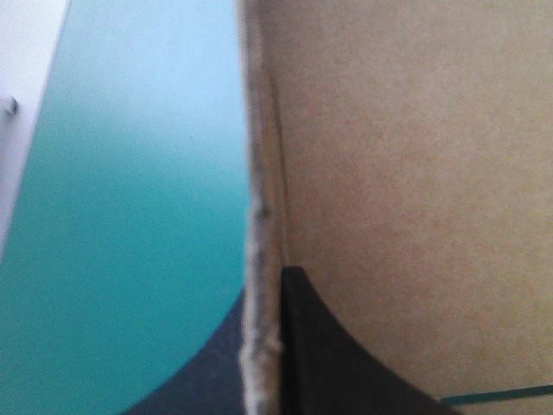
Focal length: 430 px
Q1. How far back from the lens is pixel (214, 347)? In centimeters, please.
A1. about 7.8 cm

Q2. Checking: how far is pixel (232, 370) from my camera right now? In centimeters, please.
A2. about 7.0 cm

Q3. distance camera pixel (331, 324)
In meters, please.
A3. about 0.086 m

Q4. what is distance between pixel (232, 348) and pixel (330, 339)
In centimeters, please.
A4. about 1.8 cm

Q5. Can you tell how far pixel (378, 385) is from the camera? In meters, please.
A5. about 0.065 m

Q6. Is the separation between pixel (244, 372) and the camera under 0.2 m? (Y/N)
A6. Y

